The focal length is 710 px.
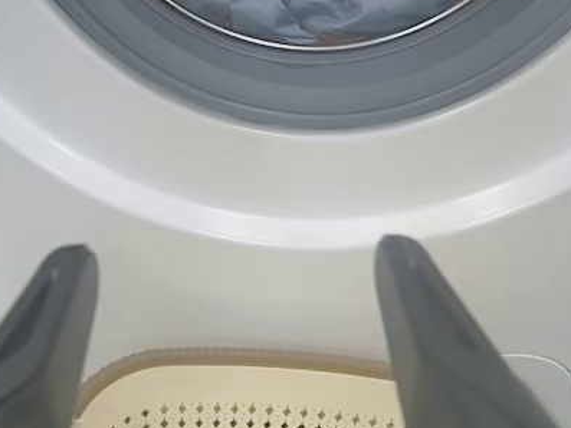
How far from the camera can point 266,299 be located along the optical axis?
0.47m

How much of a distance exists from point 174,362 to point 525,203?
246 mm

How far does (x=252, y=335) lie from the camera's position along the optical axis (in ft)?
1.62

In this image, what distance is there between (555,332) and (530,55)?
20.3 centimetres

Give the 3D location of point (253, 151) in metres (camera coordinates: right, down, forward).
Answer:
(-0.019, -0.037, 0.413)

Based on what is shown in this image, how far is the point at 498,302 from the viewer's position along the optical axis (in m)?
0.47

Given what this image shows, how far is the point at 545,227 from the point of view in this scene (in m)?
0.43

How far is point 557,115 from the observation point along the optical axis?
0.40 metres

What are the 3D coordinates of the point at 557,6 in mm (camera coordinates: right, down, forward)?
(142, -108, 361)

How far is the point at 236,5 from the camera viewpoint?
44.7cm

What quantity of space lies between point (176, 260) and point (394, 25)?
202 mm

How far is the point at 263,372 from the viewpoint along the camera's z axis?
1.597 ft

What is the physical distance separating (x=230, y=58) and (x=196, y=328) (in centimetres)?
19.1

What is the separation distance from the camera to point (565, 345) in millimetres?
498

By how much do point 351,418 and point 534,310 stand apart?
142 mm

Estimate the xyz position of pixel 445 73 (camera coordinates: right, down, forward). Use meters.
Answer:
(0.088, -0.078, 0.387)

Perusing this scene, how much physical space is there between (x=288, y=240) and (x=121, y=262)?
0.10 metres

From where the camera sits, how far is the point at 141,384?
0.48 meters
